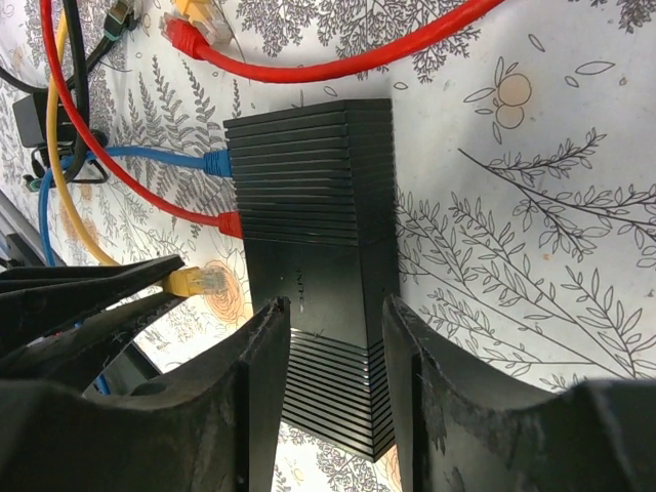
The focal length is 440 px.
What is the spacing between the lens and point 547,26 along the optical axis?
12.6cm

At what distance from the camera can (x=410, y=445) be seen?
9.2 centimetres

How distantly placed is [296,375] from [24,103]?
0.301 m

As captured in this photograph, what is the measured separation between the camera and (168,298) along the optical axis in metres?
0.219

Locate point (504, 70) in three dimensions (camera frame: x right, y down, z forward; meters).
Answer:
(0.055, -0.055, 0.136)

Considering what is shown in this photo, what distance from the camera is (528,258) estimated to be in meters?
0.145

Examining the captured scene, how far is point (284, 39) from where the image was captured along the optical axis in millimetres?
190

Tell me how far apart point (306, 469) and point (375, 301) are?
0.466 feet

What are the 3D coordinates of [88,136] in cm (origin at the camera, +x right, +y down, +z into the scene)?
(-14.3, -6.5, 26.8)

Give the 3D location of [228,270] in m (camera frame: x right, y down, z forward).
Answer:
(-0.057, 0.014, 0.256)

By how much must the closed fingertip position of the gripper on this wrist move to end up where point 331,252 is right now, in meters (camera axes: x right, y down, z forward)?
(-0.001, -0.017, 0.016)

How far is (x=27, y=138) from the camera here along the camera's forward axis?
0.342 metres

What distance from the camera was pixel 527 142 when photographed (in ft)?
0.449

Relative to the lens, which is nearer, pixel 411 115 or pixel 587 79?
pixel 587 79

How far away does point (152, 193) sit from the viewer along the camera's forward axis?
267 mm

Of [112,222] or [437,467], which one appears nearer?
[437,467]

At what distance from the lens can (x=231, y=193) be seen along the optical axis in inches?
9.36

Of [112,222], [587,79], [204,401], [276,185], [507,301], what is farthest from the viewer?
[112,222]

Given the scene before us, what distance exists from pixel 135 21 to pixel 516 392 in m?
0.279

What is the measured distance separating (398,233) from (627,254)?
78 mm

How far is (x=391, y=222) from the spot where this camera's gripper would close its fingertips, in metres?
0.041

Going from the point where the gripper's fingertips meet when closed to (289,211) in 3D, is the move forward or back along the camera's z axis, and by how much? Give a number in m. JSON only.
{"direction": "forward", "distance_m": 0.025}

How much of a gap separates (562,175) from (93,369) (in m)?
0.187

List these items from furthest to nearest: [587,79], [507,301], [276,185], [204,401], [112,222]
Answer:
[112,222]
[276,185]
[507,301]
[587,79]
[204,401]

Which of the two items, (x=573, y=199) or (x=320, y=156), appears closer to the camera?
(x=573, y=199)

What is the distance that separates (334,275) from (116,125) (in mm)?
219

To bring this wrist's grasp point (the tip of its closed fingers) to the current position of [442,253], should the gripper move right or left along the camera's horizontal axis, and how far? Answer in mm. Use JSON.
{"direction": "right", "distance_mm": 40}
